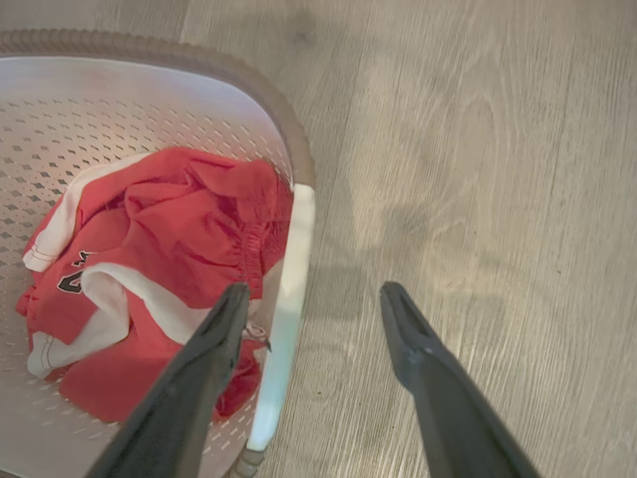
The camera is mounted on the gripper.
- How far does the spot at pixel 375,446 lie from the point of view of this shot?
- 268 millimeters
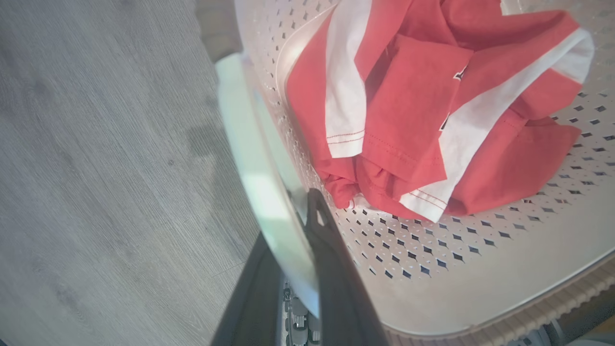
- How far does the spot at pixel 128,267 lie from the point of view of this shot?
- 428 millimeters
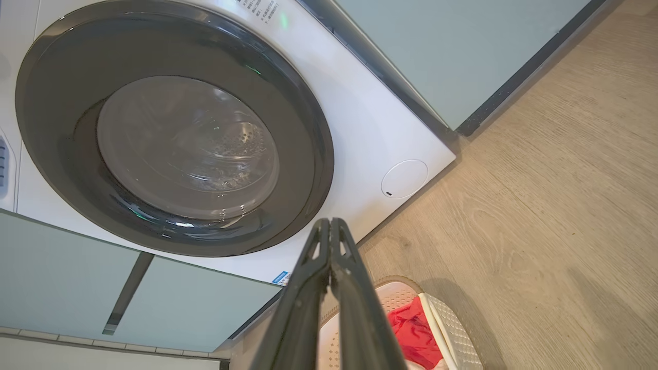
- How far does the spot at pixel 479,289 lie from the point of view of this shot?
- 444 millimeters
